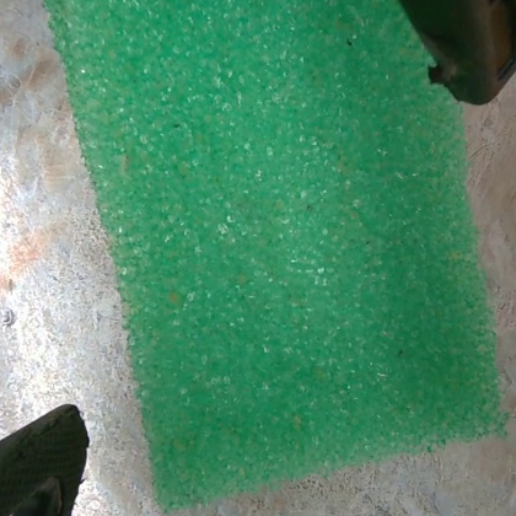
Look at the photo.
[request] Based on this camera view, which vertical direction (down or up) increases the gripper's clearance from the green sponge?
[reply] Down.
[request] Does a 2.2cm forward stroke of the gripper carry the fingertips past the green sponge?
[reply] Nope.
